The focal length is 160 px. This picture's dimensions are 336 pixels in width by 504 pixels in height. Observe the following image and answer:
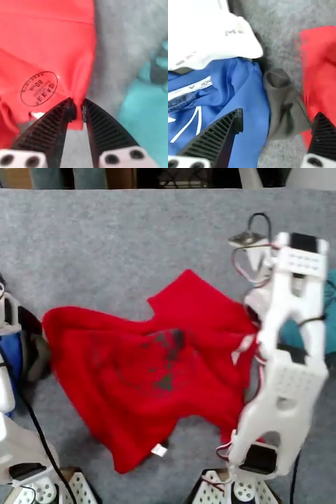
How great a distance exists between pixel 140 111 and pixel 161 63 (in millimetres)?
54

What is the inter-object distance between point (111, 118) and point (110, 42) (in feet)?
0.221

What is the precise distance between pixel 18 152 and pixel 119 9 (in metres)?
0.117

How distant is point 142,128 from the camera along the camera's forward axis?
161 millimetres

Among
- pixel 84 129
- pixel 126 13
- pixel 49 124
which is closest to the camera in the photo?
pixel 49 124

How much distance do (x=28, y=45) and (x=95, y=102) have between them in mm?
88

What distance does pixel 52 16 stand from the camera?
0.130 metres

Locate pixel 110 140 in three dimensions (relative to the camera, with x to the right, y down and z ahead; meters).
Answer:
(0.015, 0.031, 0.088)

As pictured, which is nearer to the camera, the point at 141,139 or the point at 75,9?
the point at 75,9

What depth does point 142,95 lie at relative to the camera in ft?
0.489

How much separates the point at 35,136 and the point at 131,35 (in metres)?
0.106

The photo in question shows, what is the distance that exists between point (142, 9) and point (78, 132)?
15.5cm

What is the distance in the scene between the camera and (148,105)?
15.3 centimetres

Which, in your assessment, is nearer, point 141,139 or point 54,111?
point 54,111

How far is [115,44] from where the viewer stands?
13.9 cm

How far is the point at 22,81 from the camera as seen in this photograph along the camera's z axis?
0.525 ft

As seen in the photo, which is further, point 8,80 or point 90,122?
point 8,80

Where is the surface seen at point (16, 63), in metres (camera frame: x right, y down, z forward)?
(-0.065, -0.020, 0.156)

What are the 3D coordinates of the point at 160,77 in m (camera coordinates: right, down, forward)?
(0.064, -0.006, 0.134)

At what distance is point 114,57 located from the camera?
0.145 m

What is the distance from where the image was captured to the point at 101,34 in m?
0.135

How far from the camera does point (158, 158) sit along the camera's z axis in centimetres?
16.8

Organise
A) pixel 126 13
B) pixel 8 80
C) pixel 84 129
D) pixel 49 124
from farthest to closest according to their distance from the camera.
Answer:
1. pixel 84 129
2. pixel 8 80
3. pixel 126 13
4. pixel 49 124
